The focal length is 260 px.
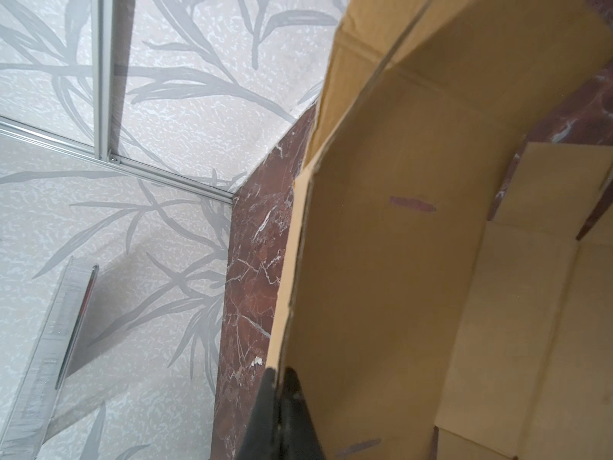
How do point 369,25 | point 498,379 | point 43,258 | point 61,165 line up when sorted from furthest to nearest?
1. point 61,165
2. point 43,258
3. point 498,379
4. point 369,25

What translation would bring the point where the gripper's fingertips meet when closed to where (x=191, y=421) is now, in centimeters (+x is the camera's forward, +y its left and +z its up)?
(55.9, 29.6, -42.6)

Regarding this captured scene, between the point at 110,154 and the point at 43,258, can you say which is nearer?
the point at 43,258

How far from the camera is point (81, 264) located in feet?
1.69

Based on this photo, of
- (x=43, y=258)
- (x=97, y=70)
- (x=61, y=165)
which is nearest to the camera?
(x=97, y=70)

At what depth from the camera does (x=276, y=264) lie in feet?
1.74

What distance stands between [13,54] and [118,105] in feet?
0.60

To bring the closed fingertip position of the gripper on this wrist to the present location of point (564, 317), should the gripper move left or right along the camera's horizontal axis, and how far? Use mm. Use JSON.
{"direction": "right", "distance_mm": 160}

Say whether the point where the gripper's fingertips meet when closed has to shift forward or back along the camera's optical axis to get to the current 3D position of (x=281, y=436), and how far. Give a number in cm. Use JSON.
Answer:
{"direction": "back", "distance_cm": 2.5}

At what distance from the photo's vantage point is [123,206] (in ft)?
2.28

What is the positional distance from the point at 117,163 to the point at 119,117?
0.524ft

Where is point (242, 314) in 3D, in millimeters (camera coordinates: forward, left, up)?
(603, 156, -190)

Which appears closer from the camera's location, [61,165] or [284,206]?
[284,206]

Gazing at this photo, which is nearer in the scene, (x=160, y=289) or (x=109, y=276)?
(x=109, y=276)

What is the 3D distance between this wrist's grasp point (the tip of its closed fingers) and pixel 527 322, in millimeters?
172

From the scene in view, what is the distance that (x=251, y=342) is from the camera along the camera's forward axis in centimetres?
54.4

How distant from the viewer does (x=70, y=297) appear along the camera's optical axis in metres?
0.48

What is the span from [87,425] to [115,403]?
0.06 m

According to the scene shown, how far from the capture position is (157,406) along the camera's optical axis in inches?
24.28

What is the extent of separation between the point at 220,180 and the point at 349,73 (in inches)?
31.40

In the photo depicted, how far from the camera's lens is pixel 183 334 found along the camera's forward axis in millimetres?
701

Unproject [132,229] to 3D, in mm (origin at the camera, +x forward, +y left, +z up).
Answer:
(696, 508, 2)

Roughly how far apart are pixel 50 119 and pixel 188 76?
0.40 metres

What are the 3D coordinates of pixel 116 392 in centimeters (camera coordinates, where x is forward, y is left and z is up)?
(57.2, 46.2, -36.8)

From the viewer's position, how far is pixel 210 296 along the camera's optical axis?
0.78 meters

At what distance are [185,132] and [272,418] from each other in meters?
0.72

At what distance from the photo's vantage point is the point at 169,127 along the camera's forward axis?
633mm
